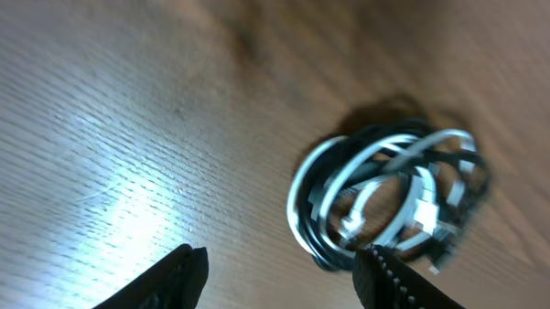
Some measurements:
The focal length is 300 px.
The surface at [132, 43] — depth?
A. 0.137 meters
B. 0.437 meters
C. 0.245 meters
D. 0.077 meters
A
How far is the surface at [286, 257] from me, looking through this camera?
A. 0.290 meters
B. 0.200 meters
B
How far is the surface at [241, 107] from where the picture was taken?
A. 0.158 meters
B. 0.224 meters
A
Need depth of the surface at [152, 302] from the camera.
A. 0.066 meters
B. 0.044 meters
A
Which sits in front relative to the camera, the surface at [188, 14] or the surface at [523, 13]?
A. the surface at [188, 14]
B. the surface at [523, 13]
A
